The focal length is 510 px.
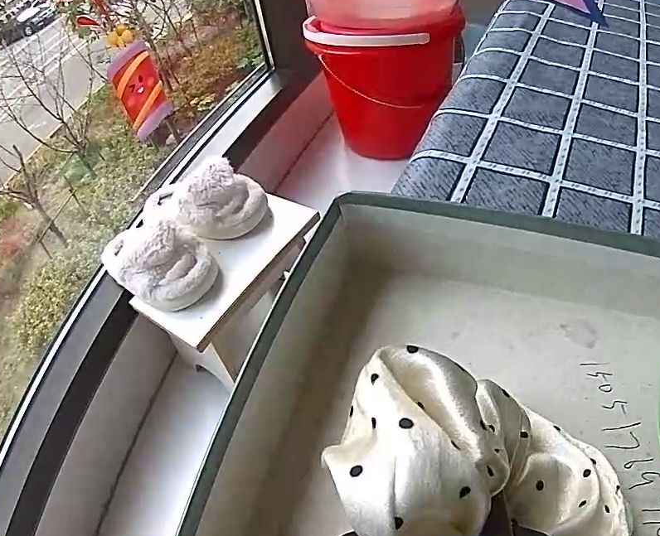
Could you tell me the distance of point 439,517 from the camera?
0.078 metres

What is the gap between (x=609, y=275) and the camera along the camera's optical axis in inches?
6.20

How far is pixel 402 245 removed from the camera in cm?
18.5

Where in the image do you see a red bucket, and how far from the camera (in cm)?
(391, 99), 103.0 cm

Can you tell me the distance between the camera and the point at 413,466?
7.9 cm

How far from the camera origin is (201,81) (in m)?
0.994

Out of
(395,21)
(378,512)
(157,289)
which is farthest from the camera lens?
(395,21)

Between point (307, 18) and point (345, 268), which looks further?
point (307, 18)

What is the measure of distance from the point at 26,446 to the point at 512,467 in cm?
77.9

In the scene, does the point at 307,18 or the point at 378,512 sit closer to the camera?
the point at 378,512

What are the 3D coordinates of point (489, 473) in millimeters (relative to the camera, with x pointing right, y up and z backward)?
(28, -37, -85)

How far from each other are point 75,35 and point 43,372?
521 millimetres

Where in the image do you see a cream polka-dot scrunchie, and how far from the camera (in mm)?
(437, 447), 82 mm

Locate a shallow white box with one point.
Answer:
(528, 298)

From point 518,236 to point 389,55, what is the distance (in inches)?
34.84

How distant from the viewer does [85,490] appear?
28.30 inches

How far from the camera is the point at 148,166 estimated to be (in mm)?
910

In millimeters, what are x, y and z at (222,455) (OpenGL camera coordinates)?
(-30, -47, -126)

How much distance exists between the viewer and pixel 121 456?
2.620 ft

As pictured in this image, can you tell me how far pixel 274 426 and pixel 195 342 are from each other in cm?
57.5
